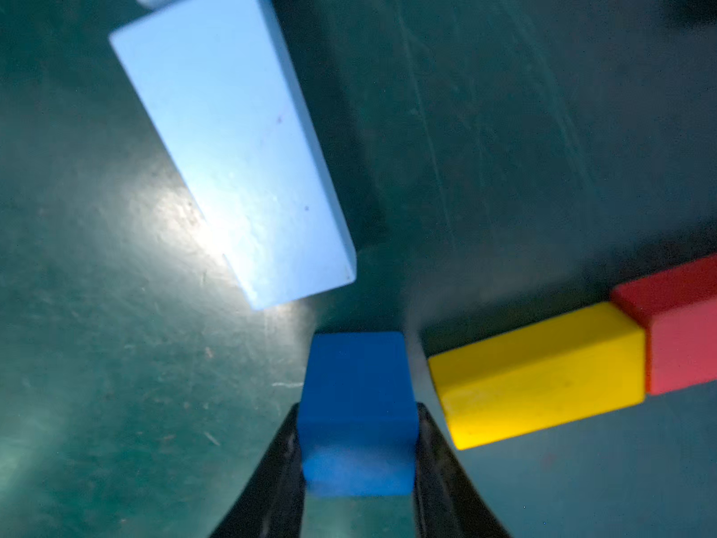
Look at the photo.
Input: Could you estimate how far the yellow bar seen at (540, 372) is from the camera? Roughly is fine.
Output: About 9 cm
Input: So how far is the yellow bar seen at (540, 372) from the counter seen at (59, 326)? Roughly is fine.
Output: About 15 cm
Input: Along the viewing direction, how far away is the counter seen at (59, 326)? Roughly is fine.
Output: About 9 cm
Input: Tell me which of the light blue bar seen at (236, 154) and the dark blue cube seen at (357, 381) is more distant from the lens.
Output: The dark blue cube
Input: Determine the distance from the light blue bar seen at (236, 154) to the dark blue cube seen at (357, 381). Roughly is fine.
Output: About 6 cm
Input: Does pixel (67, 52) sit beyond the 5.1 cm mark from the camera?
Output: Yes
